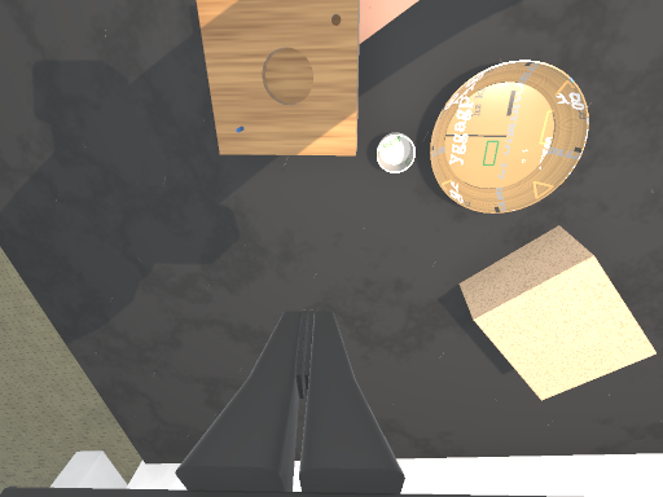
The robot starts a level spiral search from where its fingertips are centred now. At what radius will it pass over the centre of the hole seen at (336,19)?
107 mm.
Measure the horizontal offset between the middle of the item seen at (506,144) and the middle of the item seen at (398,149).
103 mm.
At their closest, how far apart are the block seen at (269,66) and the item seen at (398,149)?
20 mm.
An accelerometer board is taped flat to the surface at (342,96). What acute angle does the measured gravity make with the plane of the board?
90 degrees.
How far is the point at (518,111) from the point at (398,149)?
119 mm.
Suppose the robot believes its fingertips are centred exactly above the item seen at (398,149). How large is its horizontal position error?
45 mm.
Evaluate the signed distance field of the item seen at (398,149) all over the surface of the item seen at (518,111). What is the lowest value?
15 mm.
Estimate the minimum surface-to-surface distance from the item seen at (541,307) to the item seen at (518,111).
56 mm.
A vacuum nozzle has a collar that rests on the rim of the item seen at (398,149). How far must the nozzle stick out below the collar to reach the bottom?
21 mm.
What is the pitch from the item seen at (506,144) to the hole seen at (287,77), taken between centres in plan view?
213 mm.
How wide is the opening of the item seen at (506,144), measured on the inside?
138 mm.
